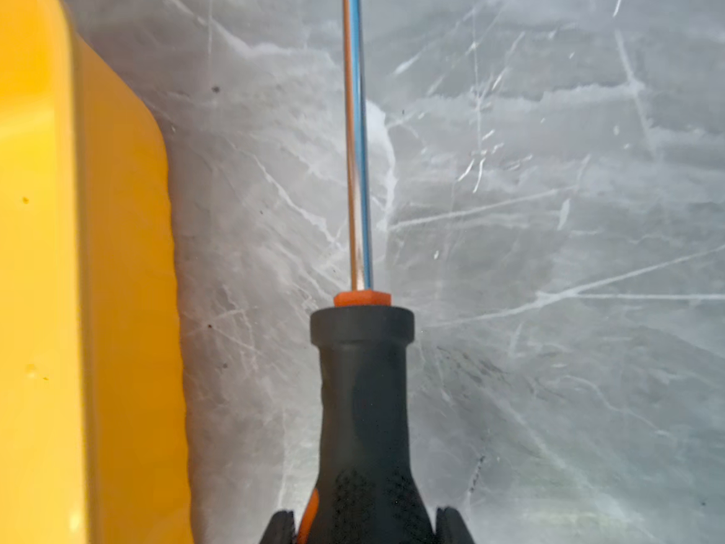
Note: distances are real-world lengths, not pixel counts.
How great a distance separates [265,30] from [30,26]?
85 mm

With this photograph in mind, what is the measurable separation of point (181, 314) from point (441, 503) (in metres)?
0.12

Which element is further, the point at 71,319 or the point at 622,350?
the point at 622,350

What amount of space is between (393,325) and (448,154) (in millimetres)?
98

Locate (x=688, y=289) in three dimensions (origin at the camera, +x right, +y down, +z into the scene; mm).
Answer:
(115, 6, 142)

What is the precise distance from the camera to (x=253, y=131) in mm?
186

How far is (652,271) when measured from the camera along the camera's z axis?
146mm

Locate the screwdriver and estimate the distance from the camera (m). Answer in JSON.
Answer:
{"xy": [363, 396], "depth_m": 0.088}

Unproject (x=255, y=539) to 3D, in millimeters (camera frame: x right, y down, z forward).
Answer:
(-40, 95, 154)

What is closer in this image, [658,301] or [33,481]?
[658,301]

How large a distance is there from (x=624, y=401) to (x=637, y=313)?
0.03 m

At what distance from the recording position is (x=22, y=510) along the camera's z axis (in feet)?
0.56

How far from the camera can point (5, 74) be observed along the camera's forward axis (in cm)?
18.2

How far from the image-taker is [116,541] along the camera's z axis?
0.11 metres

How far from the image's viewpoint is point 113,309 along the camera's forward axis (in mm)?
126

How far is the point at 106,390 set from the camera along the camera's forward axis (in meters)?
0.12

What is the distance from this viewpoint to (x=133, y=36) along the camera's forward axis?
0.678ft
